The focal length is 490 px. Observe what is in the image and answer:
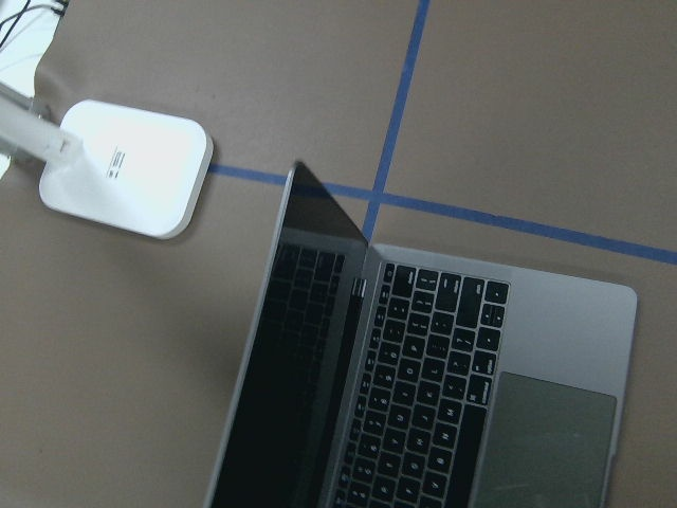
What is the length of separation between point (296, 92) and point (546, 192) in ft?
0.814

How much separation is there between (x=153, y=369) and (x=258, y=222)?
167mm

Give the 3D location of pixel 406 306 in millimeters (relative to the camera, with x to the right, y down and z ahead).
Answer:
(57, 42, 411)

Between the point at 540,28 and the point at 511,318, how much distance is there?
0.261m

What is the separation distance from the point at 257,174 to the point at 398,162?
13.4 cm

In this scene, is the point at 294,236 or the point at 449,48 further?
the point at 449,48

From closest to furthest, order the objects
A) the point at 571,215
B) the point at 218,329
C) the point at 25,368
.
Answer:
the point at 571,215
the point at 218,329
the point at 25,368

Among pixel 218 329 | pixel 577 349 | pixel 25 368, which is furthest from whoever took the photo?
pixel 25 368

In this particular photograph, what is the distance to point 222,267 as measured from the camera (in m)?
0.460

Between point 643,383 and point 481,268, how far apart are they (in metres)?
0.147

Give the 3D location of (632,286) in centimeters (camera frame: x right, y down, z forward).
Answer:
(23.1, 2.4, 38.6)

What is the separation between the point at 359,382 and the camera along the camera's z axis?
41.1 cm

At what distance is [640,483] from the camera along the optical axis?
36.1 cm

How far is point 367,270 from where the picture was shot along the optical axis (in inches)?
16.70

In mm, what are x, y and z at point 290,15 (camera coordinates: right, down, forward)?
(-48, -242, 494)

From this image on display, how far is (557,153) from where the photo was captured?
416 mm

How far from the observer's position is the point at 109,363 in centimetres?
46.5

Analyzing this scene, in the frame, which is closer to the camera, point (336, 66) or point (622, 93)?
point (622, 93)

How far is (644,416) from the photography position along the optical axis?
1.208 ft

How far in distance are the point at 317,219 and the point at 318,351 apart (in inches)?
3.78

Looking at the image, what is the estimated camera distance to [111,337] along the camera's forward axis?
1.542 ft

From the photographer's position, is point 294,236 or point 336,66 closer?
point 294,236

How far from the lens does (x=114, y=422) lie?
453mm
